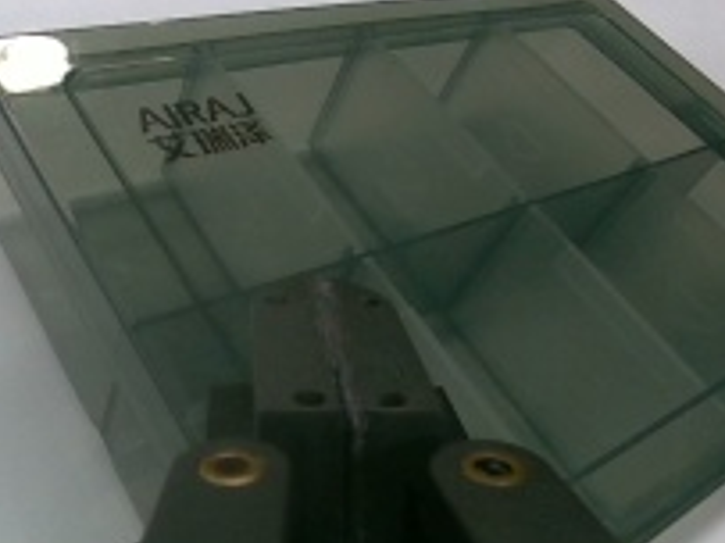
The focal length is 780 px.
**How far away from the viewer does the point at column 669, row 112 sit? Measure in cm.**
24.8

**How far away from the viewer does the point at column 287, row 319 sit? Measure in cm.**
9.7

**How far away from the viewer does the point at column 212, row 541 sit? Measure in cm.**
5.9

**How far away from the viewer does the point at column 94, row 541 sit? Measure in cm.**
13.1

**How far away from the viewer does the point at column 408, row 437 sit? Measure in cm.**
7.7

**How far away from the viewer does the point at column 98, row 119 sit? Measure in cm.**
14.5

